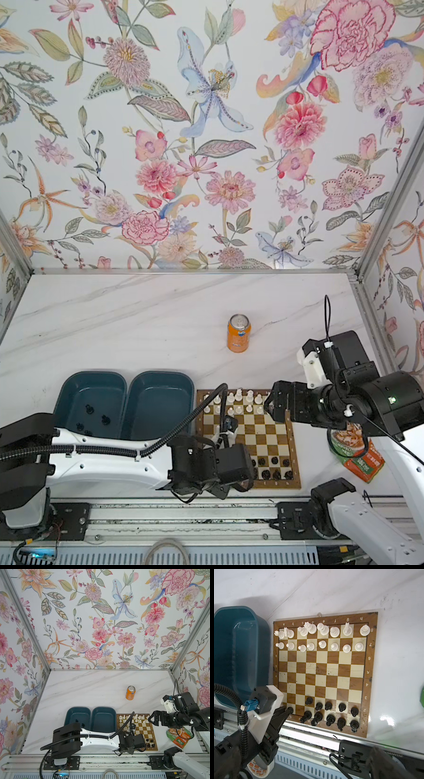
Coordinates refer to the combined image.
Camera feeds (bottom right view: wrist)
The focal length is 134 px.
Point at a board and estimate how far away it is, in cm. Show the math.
Pixel: (324, 672)
Edges: (273, 668), (372, 674)
Size in the image = sqrt((372 - 273)^2 + (674 - 668)^2) = 99 px
True size: about 23.7 cm
Distance = focal length * true size / size in the image = 134 * 23.7 / 99 = 32.1 cm
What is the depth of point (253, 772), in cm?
41.6
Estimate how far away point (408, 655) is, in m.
0.253
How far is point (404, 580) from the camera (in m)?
0.244
